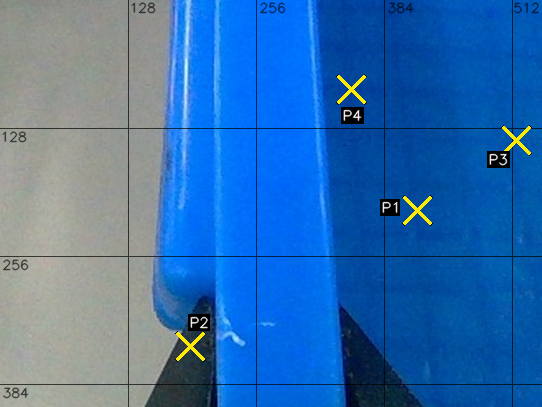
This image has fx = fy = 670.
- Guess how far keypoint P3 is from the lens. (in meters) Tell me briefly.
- Maybe 0.284 m.
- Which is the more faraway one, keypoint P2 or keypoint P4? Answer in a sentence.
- I think keypoint P4.
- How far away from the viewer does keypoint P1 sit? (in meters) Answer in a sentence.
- I'd say 0.266 m.
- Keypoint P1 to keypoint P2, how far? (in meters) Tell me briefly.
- Around 0.196 m, point to point.
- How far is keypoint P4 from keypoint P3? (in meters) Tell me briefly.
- Roughly 0.071 m.
